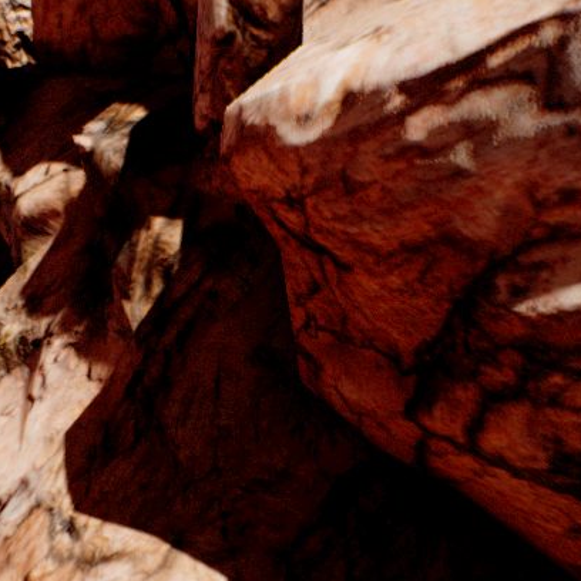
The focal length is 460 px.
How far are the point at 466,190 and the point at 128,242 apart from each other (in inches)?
374

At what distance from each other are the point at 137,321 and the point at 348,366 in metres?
5.97

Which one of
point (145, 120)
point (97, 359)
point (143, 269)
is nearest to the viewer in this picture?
point (143, 269)

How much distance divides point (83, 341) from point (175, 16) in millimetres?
14142

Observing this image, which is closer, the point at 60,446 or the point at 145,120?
the point at 60,446

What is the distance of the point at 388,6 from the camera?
334 inches

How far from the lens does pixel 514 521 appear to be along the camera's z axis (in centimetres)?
721

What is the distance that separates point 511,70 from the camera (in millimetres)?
5276

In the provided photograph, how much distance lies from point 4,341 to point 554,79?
58.6 feet

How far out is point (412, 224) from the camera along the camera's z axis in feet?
20.3

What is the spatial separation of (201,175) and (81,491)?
27.7ft

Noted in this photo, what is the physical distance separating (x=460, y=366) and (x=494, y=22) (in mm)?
4163

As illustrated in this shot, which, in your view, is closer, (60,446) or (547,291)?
(547,291)

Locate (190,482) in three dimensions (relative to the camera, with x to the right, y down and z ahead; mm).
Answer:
(-2176, 4130, 9238)

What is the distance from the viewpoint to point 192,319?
11305 mm

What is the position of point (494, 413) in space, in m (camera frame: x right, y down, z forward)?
(2.65, 1.67, 6.20)

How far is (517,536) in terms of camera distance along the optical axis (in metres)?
7.85

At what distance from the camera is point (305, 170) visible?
645cm

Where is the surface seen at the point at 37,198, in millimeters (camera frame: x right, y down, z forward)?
(-9662, -3417, 16763)

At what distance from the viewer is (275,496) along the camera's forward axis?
865 cm

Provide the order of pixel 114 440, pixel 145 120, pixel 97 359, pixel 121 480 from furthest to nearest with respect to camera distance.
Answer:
pixel 145 120 > pixel 97 359 > pixel 114 440 > pixel 121 480

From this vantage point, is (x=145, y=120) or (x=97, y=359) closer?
(x=97, y=359)

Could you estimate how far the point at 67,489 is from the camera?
10.3 metres
